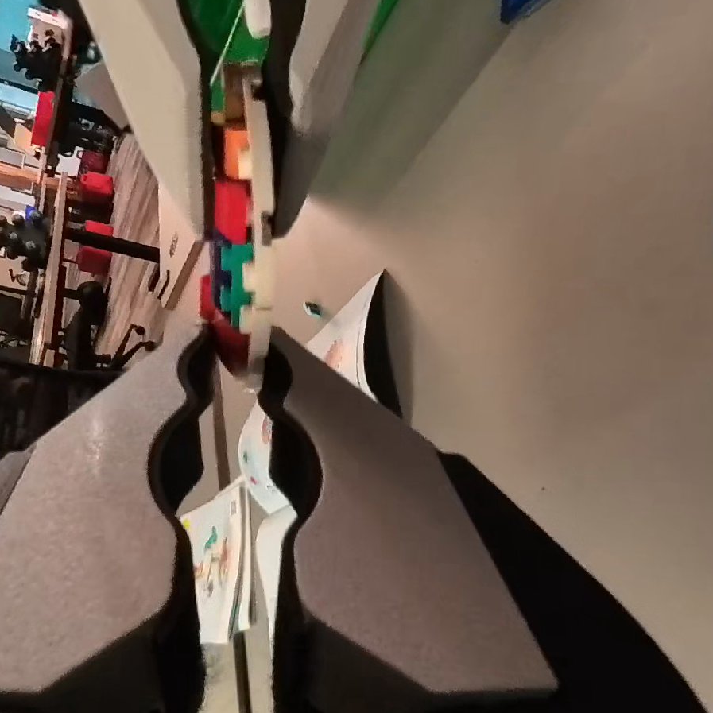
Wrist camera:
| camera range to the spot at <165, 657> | 6.5 cm |
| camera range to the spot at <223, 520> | 54.6 cm |
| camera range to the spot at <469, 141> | 36.6 cm |
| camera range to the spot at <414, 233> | 39.2 cm |
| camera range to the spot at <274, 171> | 11.3 cm |
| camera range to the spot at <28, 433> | 198.4 cm |
